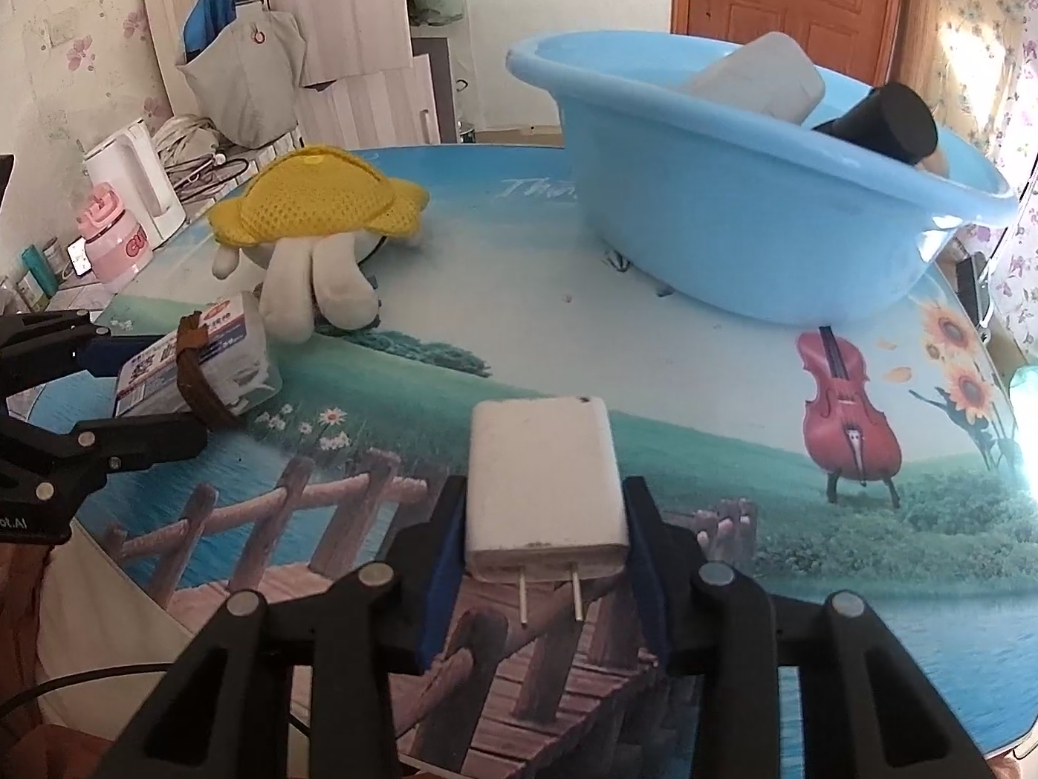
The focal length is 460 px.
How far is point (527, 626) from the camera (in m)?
0.10
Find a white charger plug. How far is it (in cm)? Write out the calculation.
Location: (545, 509)
Endpoints: (466, 514), (623, 507)
Apparent size = √((623 − 466)² + (514 − 507)²) = 157 px
Physical size ≈ 3.6 cm
Depth = focal length × physical size / apparent size = 460 × 3.6 / 157 = 10.5 cm
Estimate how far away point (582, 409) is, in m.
0.12
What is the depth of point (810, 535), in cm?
11.7
